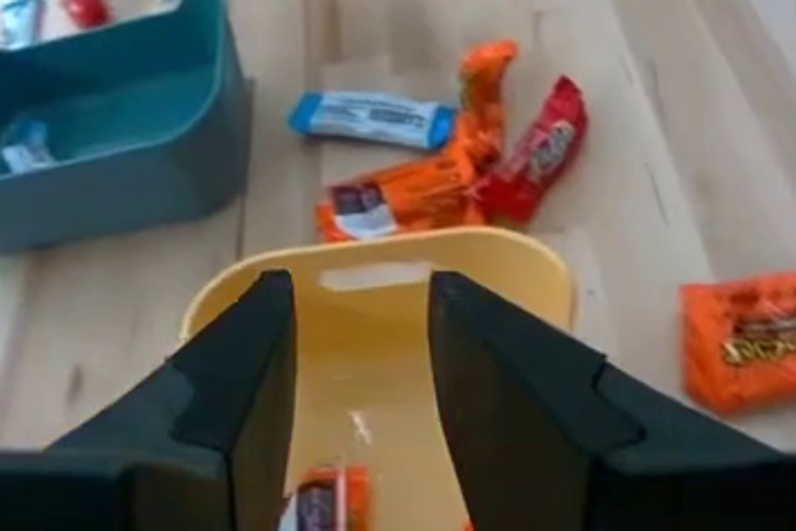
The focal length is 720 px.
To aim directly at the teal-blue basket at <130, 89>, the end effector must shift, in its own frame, down.
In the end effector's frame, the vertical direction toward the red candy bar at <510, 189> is down.
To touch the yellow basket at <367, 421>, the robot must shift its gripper 1 inch to the right, 6 inches down and 6 inches forward.
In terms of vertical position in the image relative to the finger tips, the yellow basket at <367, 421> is further down.
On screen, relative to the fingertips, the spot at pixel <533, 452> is lower.
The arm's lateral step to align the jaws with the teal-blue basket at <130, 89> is 5 inches to the left.
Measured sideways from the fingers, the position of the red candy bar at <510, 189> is 4 inches to the right.
